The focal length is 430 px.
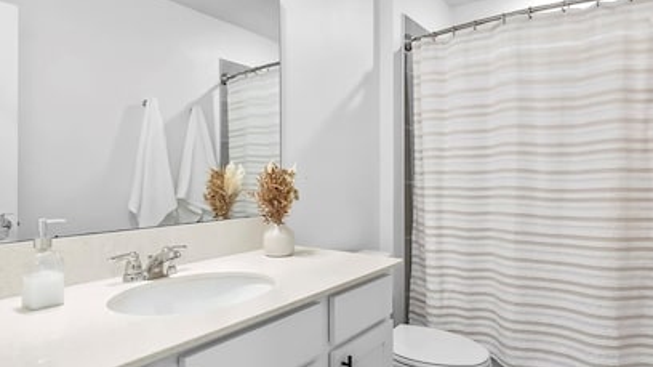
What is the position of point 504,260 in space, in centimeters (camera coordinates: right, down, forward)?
(91, 39, 210)

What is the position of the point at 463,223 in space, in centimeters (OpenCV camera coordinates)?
(73, 22, 222)

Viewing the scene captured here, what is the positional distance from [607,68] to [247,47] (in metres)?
1.55

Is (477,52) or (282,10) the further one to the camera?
(477,52)

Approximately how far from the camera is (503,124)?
6.90ft

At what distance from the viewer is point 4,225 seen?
3.46ft

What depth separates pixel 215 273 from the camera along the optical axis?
131cm

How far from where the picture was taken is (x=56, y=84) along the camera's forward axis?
1165mm

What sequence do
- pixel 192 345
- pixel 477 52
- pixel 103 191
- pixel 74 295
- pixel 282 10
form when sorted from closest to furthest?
pixel 192 345 < pixel 74 295 < pixel 103 191 < pixel 282 10 < pixel 477 52

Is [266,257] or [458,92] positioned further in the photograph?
[458,92]

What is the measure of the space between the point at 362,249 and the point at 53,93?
5.09 feet

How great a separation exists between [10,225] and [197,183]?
561mm

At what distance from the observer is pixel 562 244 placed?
1.96 meters

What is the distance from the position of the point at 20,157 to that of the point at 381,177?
1.74 m

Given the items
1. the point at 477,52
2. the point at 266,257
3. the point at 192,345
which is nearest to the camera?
the point at 192,345

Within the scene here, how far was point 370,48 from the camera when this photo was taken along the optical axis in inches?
96.0

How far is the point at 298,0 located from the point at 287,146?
650 mm

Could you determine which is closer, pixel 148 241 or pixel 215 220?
pixel 148 241

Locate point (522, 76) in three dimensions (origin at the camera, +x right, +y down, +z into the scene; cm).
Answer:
(96, -51, 208)

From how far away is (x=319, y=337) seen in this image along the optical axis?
1.08 m

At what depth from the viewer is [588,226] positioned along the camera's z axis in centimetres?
189

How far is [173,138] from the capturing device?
1431 millimetres

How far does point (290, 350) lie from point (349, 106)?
150 cm
